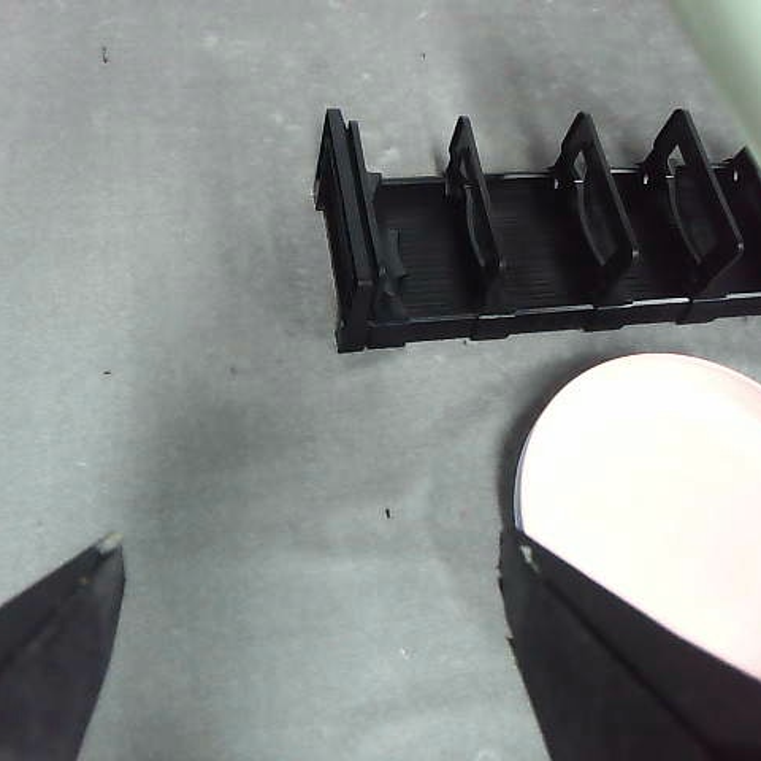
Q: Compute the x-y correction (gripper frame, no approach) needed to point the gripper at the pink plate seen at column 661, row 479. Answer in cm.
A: right by 20.2 centimeters, then down by 13.0 centimeters
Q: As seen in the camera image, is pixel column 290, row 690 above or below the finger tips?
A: below
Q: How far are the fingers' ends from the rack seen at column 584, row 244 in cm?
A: 38.8 centimeters
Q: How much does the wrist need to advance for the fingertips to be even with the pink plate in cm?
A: 26.9 centimeters
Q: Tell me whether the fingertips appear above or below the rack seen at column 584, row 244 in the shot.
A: below
